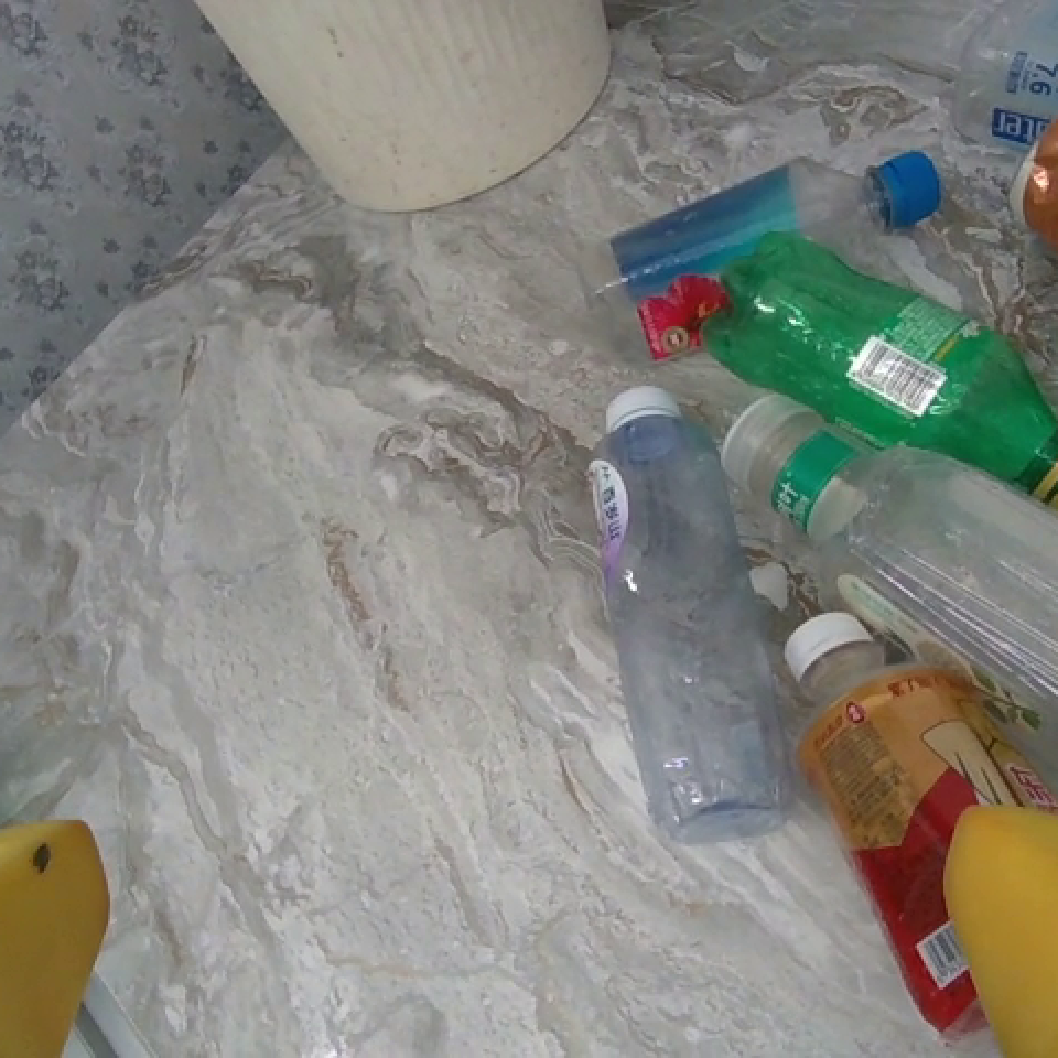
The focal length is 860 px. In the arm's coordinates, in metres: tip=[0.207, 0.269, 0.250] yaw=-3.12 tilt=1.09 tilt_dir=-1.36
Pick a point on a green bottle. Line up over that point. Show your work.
Green bottle: pixel (898, 369)
Spot straight below the gripper: (784, 1034)
Error right in the image ~ 0.085 m
Error up in the image ~ 0.201 m
Image right, in the arm's axes = (cos(yaw), sin(yaw)) = (cos(-3.12), sin(-3.12)) = (-1.000, -0.022)
Image up, in the arm's axes = (-sin(yaw), cos(yaw)) = (0.022, -1.000)
Move = error right * image right + error up * image up = 0.085 * (-1.000, -0.022) + 0.201 * (0.022, -1.000) = (-0.081, -0.203) m
New position = tip + move = (0.207, 0.269) + (-0.081, -0.203) = (0.126, 0.066) m
Distance to move = sqrt((-0.081)**2 + (-0.203)**2) = 0.219 m
Already lined up (within 0.02 m)? 0.219 >= 0.02, so no
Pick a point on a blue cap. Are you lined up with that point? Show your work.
Blue cap: pixel (907, 181)
Spot straight below the gripper: (784, 1034)
Error right in the image ~ 0.119 m
Error up in the image ~ 0.317 m
Image right, in the arm's axes = (cos(yaw), sin(yaw)) = (cos(-3.12), sin(-3.12)) = (-1.000, -0.022)
Image up, in the arm's axes = (-sin(yaw), cos(yaw)) = (0.022, -1.000)
Move = error right * image right + error up * image up = 0.119 * (-1.000, -0.022) + 0.317 * (0.022, -1.000) = (-0.112, -0.320) m
New position = tip + move = (0.207, 0.269) + (-0.112, -0.320) = (0.095, -0.051) m
Distance to move = sqrt((-0.112)**2 + (-0.320)**2) = 0.339 m
Lined up (within 0.02 m)? 0.339 >= 0.02, so no
